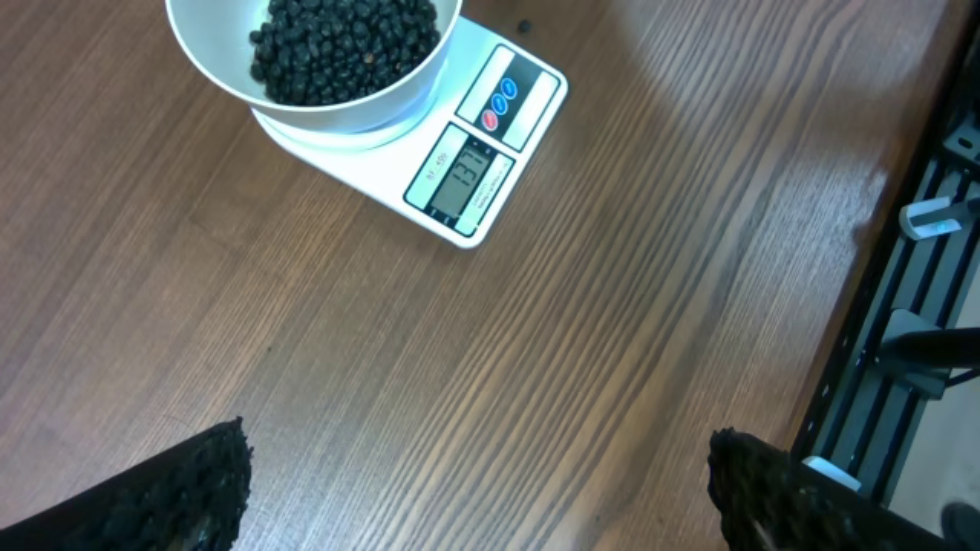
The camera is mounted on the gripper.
To get my fingers lined up with the bowl at (212,23), which way and how far do I move sideways? Answer in m. Number only. Use signs: + is right. -> -0.169
How far is the scale at (437,163) displaced sideways from the gripper fingers? Answer in m. Number only. Positive means right. -> -0.038
Does the direction the gripper faces take it within 0.04 metres of the display at (470,166)? (yes/no) -> Yes
Project the fingertip-to-scale at (437,163) vector onto the approach axis: how long is it? Answer in m. Number only. -> 0.272
Robot self-check: advance 0.5 metres in gripper direction; still short of the display at (470,166)? (yes/no) -> No
Along the approach axis, how far is the bowl at (212,23) ahead of the jaws? Answer in m. Number only. -> 0.263
In the wrist camera image, does the gripper need to move up or down to point straight at the bowl at (212,23)? -> up
